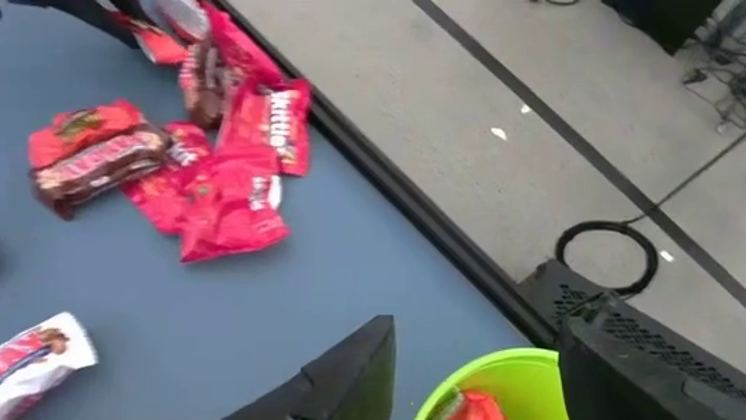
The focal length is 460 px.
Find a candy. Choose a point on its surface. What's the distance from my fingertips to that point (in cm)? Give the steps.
Where the fingertips would meet: at (482, 333), depth ≈ 10.9 cm
Candy: at (49, 350), depth ≈ 25.7 cm
Forward = object depth − fingertip depth = 25.7 − 10.9 = 14.8 cm
Right of the fingertips ≈ -23.3 cm
Down from the fingertips ≈ 3.6 cm
Straight-line distance = √(forward² + right² + down²) = √(14.8² + (-23.3)² + 3.6²) = 27.8 cm
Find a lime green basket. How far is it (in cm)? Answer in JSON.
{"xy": [514, 374], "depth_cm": 26.5}
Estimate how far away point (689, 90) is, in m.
1.977
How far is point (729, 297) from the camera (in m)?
1.570
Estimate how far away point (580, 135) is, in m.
1.684
